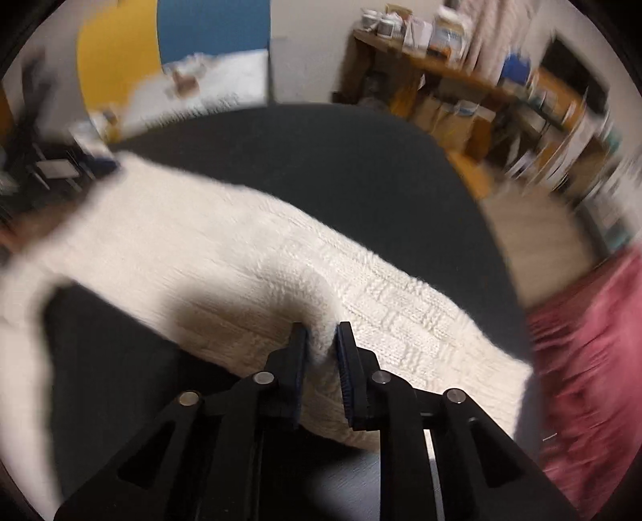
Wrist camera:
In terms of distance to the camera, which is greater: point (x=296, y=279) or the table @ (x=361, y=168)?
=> the table @ (x=361, y=168)
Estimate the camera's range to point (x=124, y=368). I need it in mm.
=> 104 millimeters
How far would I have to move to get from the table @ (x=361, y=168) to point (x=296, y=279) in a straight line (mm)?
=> 128 millimeters
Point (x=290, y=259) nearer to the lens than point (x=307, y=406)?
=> no
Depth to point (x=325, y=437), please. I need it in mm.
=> 100 millimeters
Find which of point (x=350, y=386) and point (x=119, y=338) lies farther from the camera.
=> point (x=119, y=338)
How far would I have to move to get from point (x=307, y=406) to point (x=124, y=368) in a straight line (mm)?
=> 110 millimeters
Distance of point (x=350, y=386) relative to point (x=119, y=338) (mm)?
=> 139 millimeters
